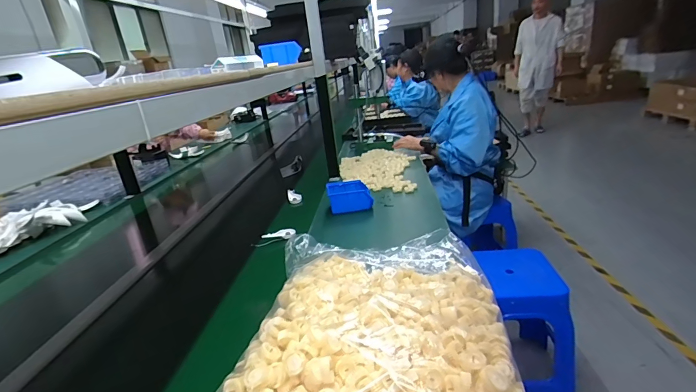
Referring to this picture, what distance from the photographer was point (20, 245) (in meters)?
1.225

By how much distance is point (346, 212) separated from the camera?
1.122 metres

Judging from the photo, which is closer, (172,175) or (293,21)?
(293,21)

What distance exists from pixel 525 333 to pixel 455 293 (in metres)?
1.178

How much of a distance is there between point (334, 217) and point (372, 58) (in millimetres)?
909

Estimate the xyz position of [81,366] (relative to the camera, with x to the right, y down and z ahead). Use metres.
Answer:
(-0.912, 0.584, 1.252)

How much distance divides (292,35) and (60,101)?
1691 millimetres

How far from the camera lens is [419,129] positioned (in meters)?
2.125

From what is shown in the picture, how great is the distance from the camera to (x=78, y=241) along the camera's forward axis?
1359mm

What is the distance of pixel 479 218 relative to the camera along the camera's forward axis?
1.694m

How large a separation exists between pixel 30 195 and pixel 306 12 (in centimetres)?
152.2

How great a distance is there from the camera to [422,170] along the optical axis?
1.412 meters

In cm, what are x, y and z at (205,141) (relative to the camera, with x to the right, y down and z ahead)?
(-104.4, -39.8, 266.6)

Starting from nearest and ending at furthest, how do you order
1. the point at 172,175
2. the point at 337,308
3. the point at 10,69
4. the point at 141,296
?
1. the point at 10,69
2. the point at 337,308
3. the point at 141,296
4. the point at 172,175

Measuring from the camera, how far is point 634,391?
4.353 feet

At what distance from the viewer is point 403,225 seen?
1047 mm

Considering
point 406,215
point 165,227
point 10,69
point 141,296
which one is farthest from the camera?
point 165,227

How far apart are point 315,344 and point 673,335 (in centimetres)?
175.7

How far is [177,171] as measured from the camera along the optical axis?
2112 mm

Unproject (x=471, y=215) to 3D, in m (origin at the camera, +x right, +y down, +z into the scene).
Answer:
(0.571, 0.092, 1.684)

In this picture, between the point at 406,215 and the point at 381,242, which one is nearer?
the point at 381,242

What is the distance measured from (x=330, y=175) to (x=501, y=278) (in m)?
0.759
